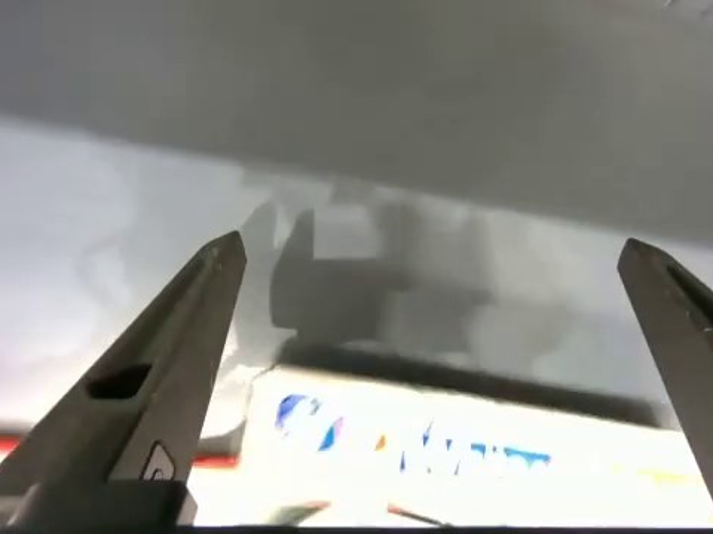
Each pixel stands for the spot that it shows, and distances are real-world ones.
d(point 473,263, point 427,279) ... 25 mm.
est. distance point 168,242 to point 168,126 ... 55 mm.
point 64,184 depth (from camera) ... 219 mm.
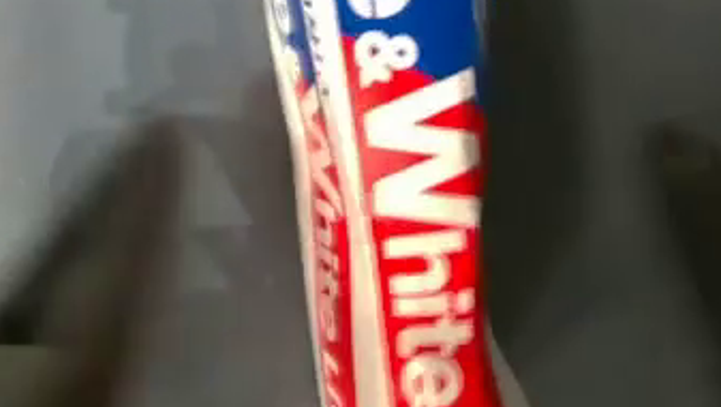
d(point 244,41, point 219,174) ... 28 mm.
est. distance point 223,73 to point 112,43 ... 22 mm.
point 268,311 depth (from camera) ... 160 mm.
